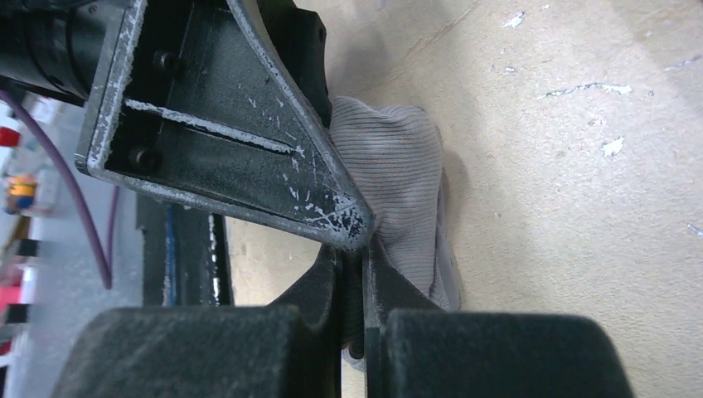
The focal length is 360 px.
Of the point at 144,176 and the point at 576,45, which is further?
the point at 576,45

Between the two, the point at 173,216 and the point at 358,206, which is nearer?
the point at 358,206

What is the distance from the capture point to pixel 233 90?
4.35 inches

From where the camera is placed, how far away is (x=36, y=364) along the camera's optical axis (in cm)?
48.1

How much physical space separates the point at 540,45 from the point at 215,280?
0.24 m

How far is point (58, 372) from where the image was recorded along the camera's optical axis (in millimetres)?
421

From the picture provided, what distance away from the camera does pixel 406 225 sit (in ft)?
0.45

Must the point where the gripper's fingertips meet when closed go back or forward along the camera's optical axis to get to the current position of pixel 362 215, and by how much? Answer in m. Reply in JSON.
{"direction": "back", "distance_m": 0.043}

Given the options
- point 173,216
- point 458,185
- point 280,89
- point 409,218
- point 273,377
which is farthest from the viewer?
point 173,216

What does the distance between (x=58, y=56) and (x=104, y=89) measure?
2.66 inches

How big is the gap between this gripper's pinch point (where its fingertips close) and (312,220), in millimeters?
45

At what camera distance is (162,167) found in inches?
4.45

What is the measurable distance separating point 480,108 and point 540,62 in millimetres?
29

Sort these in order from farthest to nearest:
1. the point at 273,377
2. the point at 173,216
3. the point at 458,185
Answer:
the point at 173,216
the point at 458,185
the point at 273,377

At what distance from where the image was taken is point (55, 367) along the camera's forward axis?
433mm

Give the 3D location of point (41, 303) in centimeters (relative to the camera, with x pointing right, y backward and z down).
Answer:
(-46.7, -52.5, 14.5)

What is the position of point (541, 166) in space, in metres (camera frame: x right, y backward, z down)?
(0.071, -0.139, -0.015)

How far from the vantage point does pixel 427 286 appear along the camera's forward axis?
0.14m

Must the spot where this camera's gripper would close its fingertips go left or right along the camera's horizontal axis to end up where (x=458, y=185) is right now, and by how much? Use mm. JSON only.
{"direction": "right", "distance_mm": 46}

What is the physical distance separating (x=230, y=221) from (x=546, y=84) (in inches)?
8.68

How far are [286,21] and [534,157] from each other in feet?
0.43

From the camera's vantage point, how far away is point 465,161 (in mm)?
160

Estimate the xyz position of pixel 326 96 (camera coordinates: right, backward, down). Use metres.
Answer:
(-0.016, -0.184, -0.055)

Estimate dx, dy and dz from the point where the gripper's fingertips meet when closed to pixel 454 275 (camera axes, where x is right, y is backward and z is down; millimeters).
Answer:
(42, -2, 15)

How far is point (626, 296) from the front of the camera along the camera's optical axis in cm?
11.5

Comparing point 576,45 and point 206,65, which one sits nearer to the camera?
point 206,65

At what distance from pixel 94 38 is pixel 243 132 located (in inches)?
3.19
